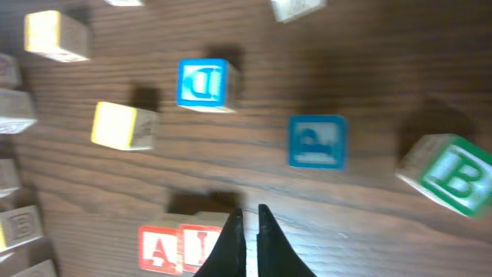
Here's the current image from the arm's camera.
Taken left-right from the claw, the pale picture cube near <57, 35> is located 14 centimeters left.
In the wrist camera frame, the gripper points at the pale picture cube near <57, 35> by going up.
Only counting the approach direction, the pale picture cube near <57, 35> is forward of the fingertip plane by 13 centimeters.
